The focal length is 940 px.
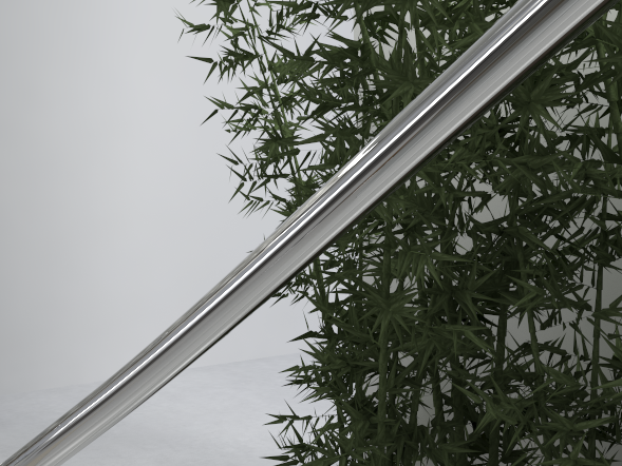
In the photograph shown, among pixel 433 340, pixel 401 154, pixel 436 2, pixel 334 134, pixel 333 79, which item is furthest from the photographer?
pixel 333 79

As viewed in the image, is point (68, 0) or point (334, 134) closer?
point (334, 134)

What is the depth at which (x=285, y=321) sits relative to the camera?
8.48 meters

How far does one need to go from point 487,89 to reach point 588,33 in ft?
6.79

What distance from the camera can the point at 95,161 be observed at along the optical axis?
24.4 feet

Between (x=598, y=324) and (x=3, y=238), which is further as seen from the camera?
(x=3, y=238)

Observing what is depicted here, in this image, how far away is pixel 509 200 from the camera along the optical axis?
108 inches

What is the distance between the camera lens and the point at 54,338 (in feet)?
23.9

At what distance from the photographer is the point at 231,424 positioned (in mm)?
6071

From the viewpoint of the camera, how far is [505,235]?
8.85ft

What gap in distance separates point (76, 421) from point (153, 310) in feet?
21.2

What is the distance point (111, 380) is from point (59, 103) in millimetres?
6261

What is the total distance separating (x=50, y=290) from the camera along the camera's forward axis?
7268 millimetres

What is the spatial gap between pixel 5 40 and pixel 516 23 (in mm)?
6774

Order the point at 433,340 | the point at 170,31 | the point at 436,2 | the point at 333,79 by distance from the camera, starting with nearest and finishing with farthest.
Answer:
the point at 436,2
the point at 433,340
the point at 333,79
the point at 170,31

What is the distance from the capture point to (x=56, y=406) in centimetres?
669

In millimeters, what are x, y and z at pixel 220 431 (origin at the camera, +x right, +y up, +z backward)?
(-573, -1256, -5900)

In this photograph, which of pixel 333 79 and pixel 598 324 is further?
pixel 333 79

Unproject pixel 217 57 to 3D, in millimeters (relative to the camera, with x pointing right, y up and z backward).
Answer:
(-803, 1501, -8001)

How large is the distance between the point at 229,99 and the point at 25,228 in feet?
6.80

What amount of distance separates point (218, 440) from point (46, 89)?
3.17 meters

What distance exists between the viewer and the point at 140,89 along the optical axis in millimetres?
7631

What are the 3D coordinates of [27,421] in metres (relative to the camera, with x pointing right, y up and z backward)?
(-1.90, -1.27, -6.28)
